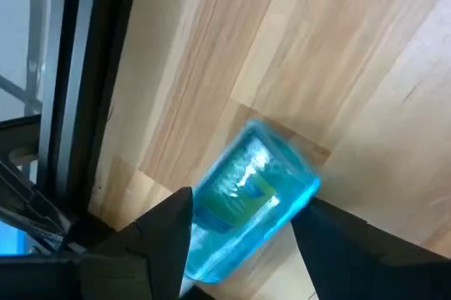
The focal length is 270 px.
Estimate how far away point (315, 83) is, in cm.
9.0
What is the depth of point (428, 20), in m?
0.07
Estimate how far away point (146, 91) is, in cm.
11.5
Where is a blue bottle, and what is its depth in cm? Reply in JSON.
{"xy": [259, 184], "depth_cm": 8.8}
